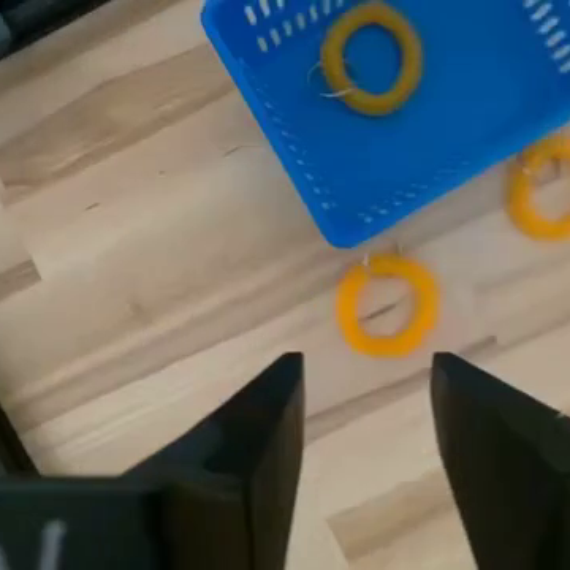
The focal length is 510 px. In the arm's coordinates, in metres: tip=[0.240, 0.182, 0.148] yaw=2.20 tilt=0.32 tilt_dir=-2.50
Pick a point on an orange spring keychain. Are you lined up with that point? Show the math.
Orange spring keychain: at (387, 304)
Spot straight below the gripper: (346, 318)
Offset right in the picture ≈ 0.021 m
Offset up in the picture ≈ 0.007 m
Picture right, in the arm's axes = (cos(yaw), sin(yaw)) = (cos(2.20), sin(2.20)) = (-0.589, 0.808)
Picture up, in the arm's axes = (-sin(yaw), cos(yaw)) = (-0.808, -0.589)
Move = offset right × picture right + offset up × picture up = 0.021 × (-0.589, 0.808) + 0.007 × (-0.808, -0.589) = (-0.018, 0.013) m
Target = tip + move = (0.240, 0.182) + (-0.018, 0.013) = (0.222, 0.195) m
Length of the move = √((-0.018)² + 0.013²) = 0.022 m
Lined up (within 0.02 m)? 0.022 ≥ 0.02, so no
